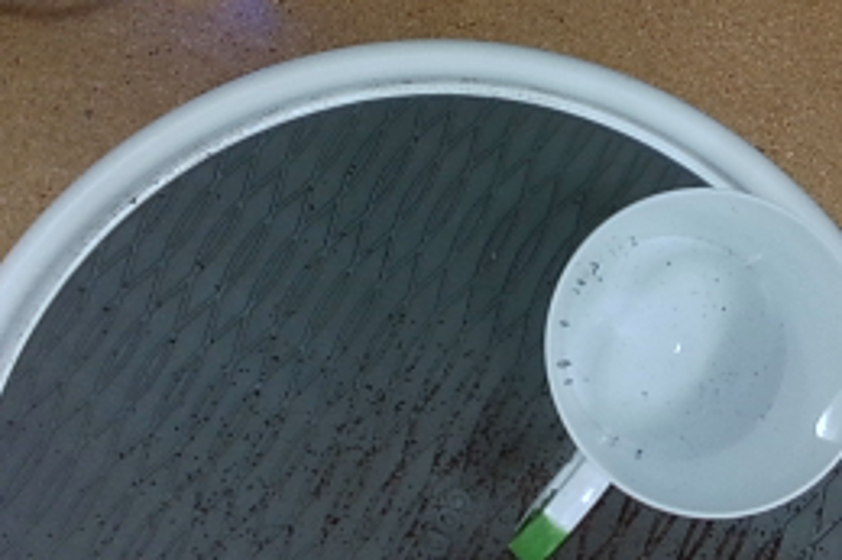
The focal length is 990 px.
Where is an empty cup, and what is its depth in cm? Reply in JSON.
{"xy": [707, 351], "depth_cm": 28.7}
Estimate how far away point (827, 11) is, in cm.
51.2
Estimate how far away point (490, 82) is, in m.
0.310
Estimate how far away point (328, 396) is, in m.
0.298
